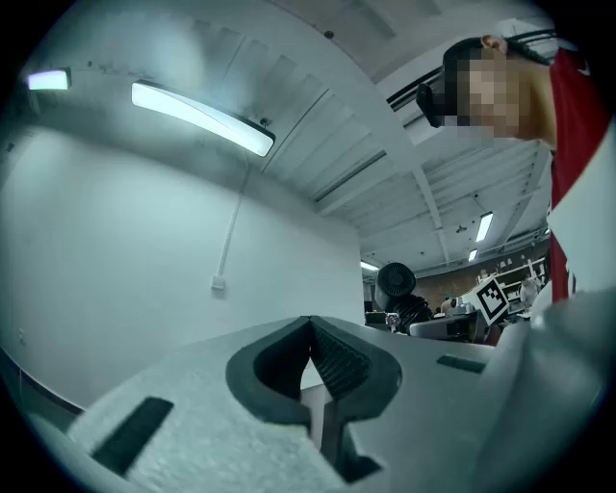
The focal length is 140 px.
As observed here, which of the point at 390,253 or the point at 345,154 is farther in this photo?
the point at 390,253

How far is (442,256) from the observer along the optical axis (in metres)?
3.821

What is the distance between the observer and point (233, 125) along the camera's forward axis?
0.739 meters

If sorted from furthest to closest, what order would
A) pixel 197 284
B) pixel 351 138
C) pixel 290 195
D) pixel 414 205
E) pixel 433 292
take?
pixel 433 292 > pixel 414 205 > pixel 290 195 > pixel 351 138 > pixel 197 284

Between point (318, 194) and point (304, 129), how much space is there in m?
0.920

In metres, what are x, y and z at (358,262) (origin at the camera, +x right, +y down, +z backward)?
(0.827, 0.300, -2.292)

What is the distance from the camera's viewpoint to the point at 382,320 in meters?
3.367

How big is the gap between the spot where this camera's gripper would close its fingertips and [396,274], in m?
0.197

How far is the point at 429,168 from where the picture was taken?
4.353 ft

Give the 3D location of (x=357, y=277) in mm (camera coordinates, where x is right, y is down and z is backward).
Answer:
(763, 521, -2139)

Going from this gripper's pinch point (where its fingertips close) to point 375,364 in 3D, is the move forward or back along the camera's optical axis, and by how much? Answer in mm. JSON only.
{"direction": "back", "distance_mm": 61}

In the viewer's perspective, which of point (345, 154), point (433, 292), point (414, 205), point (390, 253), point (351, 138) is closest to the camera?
point (351, 138)

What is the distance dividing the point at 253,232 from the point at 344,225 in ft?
5.051

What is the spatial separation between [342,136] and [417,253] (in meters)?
4.092

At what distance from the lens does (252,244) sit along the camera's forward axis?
125.5cm

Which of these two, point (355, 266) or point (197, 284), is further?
point (355, 266)

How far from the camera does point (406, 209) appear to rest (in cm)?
207.2

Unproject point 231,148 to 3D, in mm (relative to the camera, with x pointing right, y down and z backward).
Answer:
(-817, -1020, -1276)

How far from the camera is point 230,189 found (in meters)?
1.260

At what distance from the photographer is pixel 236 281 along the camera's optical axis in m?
1.061

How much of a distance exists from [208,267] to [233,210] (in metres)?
0.556

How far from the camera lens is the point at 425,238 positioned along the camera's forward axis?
9.304 ft

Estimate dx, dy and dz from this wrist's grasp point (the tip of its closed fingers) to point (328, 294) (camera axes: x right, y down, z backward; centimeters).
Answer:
(23.6, 54.0, -154.2)

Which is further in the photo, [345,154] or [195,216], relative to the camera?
[345,154]

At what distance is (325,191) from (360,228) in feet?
3.935

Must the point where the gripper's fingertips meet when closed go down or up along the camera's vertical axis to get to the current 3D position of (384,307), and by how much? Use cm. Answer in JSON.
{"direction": "down", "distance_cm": 7.0}

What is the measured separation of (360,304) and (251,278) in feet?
5.333
